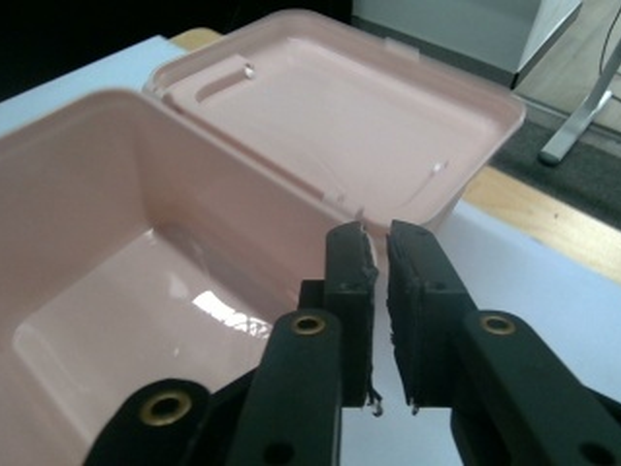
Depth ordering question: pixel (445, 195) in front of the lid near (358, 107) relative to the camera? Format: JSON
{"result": true}

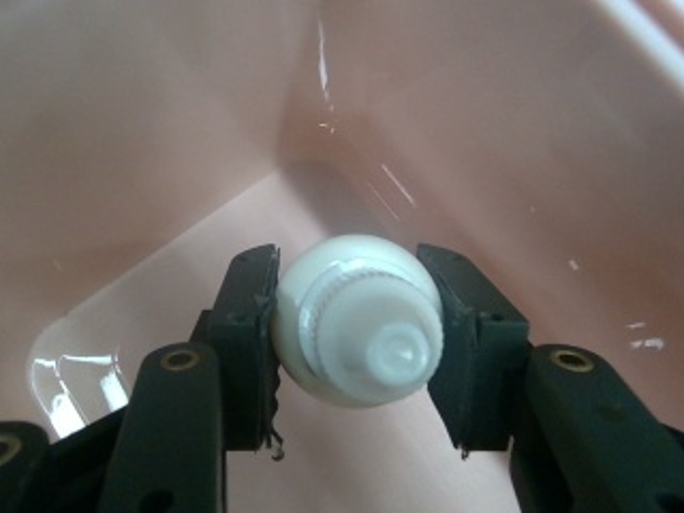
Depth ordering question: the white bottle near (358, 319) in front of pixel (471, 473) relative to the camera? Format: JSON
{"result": true}

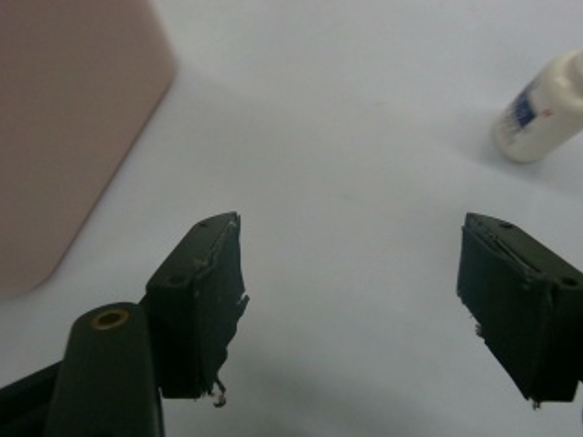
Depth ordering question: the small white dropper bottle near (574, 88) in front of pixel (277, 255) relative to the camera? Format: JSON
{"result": true}

